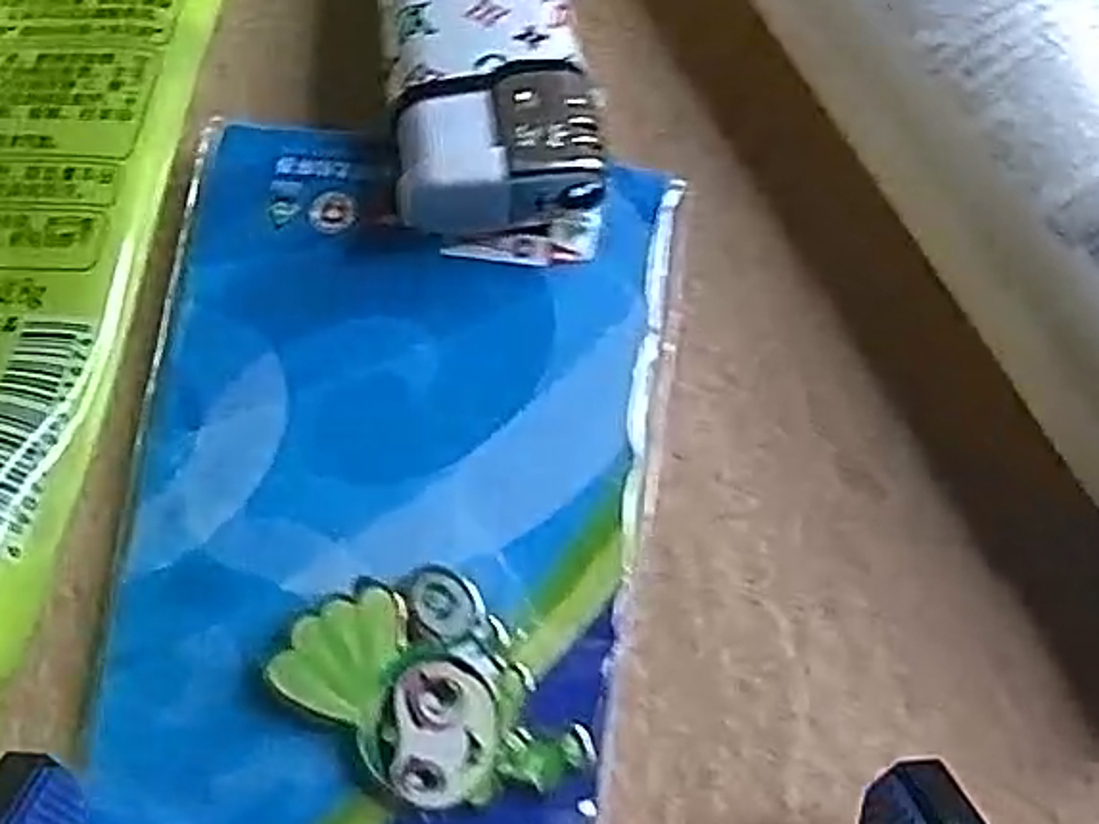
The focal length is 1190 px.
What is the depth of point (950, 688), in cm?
12.8
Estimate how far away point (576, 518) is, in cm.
12.7
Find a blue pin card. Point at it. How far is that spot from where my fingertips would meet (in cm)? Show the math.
Where the fingertips would meet: pixel (475, 782), depth: about 12.9 cm
Blue pin card: pixel (348, 731), depth: about 11.9 cm
Forward = object depth - fingertip depth = 11.9 - 12.9 = -1.0 cm
Right of the fingertips: about -1.3 cm
Down from the fingertips: about -0.8 cm
Distance = sqrt(forward^2 + right^2 + down^2) = sqrt((-1.0)^2 + (-1.3)^2 + (-0.8)^2) = 1.8 cm
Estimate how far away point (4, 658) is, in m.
0.12
